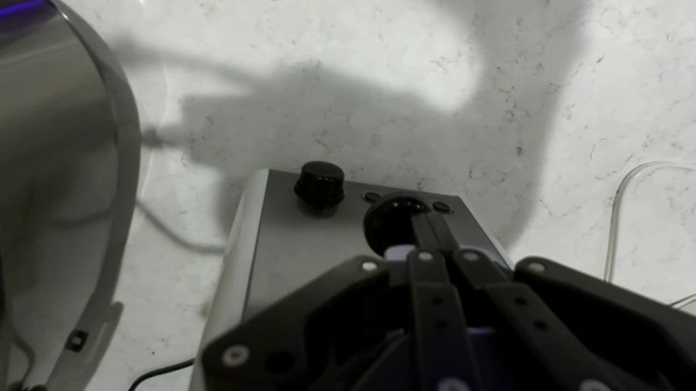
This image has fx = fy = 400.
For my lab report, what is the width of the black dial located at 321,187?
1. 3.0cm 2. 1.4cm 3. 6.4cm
1
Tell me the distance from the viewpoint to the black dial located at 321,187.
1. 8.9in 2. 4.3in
1
